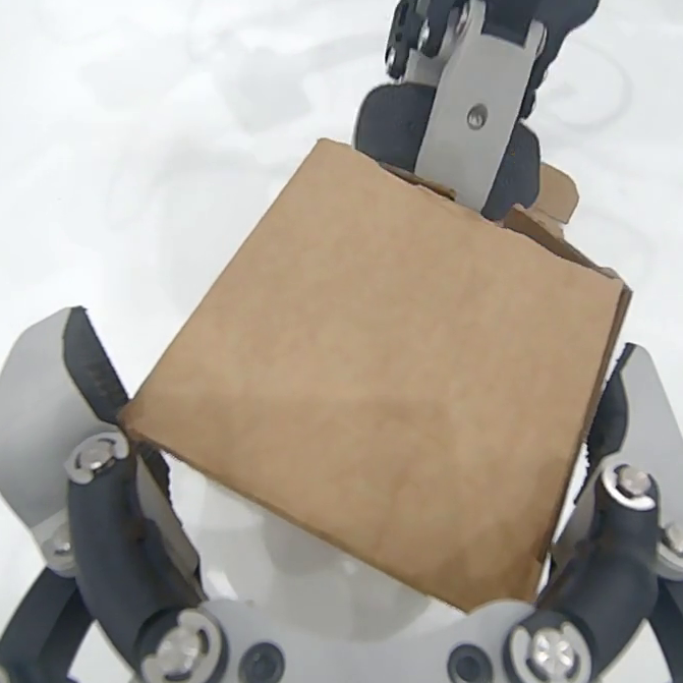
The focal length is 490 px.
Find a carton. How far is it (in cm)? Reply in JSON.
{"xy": [382, 389], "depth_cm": 9.4}
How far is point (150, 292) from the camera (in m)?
0.185
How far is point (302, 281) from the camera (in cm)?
10.2
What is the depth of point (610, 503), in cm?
8.0
